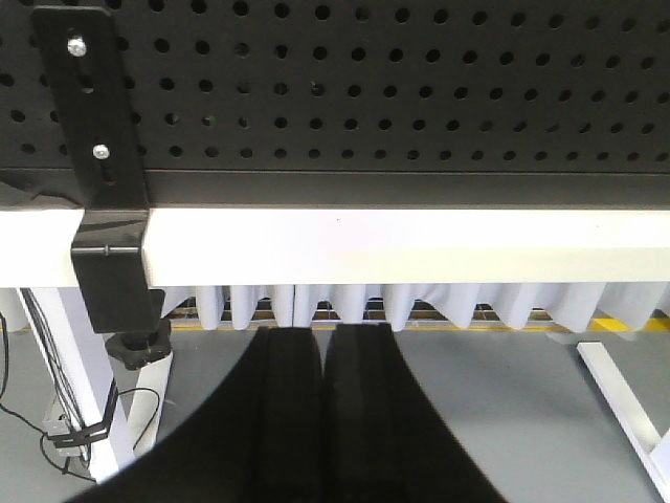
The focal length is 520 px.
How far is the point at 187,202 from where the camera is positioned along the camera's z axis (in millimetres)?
271

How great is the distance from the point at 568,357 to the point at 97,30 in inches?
53.85

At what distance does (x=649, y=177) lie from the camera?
0.927 ft

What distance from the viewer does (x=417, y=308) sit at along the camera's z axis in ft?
4.51

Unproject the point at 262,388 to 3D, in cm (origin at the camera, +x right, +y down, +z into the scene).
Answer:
(-1.0, 2.7, 8.7)

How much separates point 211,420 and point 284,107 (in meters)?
0.18

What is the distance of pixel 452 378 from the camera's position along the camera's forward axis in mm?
1238

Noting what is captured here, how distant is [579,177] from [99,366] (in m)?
0.70

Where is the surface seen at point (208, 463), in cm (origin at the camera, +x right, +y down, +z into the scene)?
(-1.5, 3.1, 6.8)

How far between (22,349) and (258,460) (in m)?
1.37

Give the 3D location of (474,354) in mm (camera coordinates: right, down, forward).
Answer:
(381, 317, 1300)

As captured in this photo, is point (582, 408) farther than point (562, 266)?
Yes

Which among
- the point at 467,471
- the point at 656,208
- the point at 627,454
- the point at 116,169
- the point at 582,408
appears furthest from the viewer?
the point at 582,408

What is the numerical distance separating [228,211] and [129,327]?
7.9 centimetres

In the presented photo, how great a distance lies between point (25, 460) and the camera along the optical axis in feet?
3.32

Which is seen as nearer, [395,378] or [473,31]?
[395,378]

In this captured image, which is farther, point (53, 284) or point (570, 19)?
point (53, 284)

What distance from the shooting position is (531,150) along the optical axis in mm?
264

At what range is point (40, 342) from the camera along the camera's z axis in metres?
0.66

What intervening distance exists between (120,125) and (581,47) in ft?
0.70

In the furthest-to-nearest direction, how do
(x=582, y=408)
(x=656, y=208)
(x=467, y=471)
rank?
(x=582, y=408) → (x=656, y=208) → (x=467, y=471)

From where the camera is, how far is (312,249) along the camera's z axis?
25.5cm

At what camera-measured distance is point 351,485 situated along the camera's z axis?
67mm
